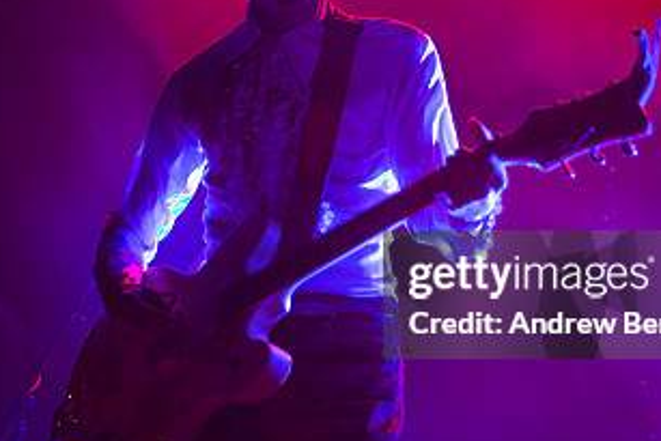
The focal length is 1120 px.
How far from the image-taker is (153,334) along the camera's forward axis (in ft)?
8.53

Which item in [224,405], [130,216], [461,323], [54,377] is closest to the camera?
[224,405]

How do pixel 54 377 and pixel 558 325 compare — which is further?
pixel 558 325

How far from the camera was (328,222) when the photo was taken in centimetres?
261

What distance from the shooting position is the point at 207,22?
602 cm

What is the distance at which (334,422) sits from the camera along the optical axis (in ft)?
7.85

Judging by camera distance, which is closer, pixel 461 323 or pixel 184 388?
pixel 184 388

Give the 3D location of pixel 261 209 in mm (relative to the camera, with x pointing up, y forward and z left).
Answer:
(25, 2608, 161)

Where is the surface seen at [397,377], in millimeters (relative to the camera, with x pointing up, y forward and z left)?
(-346, 2519, -146)

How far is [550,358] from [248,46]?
3.57 m

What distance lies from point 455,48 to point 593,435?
83.8 inches

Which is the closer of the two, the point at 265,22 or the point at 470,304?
the point at 265,22

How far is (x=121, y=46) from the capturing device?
19.5 feet

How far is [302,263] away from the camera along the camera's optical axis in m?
2.47

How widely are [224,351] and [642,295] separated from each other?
4102 mm

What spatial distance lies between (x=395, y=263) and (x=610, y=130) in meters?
3.58

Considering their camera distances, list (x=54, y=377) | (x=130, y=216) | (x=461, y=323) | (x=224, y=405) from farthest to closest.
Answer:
(x=461, y=323)
(x=54, y=377)
(x=130, y=216)
(x=224, y=405)

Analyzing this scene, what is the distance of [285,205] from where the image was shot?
258 cm

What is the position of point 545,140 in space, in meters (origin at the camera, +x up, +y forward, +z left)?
(0.18, 2.54, -0.48)

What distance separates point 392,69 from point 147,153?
0.72 meters

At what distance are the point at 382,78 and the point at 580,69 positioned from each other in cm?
369

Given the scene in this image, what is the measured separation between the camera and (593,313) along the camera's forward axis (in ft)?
19.9

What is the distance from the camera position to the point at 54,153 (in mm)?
5828
